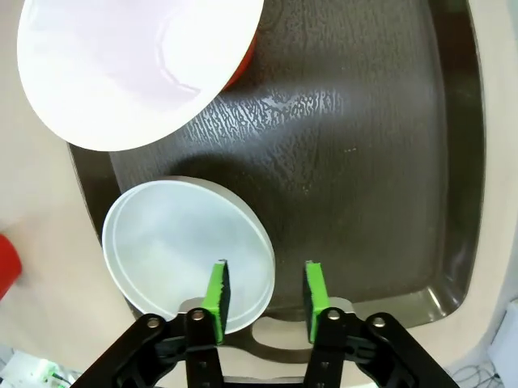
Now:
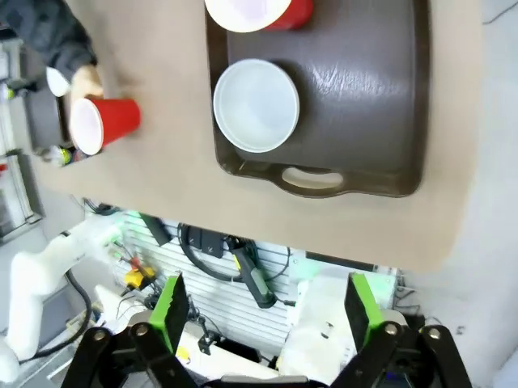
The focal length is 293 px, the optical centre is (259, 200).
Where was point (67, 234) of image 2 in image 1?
[1, 379]
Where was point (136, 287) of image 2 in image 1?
out of view
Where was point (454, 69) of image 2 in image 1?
[498, 119]
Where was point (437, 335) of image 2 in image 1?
on the gripper
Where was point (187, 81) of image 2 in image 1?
[58, 208]
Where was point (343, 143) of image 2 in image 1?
[342, 272]
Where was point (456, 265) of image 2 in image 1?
hidden
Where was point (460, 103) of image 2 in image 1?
[504, 169]
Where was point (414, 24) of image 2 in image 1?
[442, 53]
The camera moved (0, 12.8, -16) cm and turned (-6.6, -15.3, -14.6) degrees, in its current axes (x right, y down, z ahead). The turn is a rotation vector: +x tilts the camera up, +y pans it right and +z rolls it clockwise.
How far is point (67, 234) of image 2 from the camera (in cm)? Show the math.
Same point in image 1: (1, 379)
Lens distortion: too large to triangulate
Depth by eye ≈ 81.0 cm
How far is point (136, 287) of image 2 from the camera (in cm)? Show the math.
Same point in image 1: out of view, so can't triangulate
Depth by eye ≈ 91.0 cm
